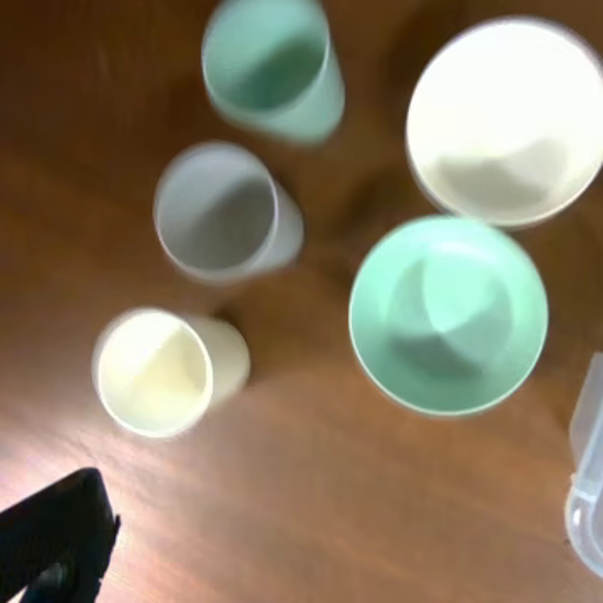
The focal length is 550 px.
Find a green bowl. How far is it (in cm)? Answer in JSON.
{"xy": [448, 300], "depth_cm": 37.7}
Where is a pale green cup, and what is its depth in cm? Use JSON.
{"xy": [272, 76], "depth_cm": 37.7}
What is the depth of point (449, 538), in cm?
37.9
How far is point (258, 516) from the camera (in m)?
0.405
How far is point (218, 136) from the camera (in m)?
0.413
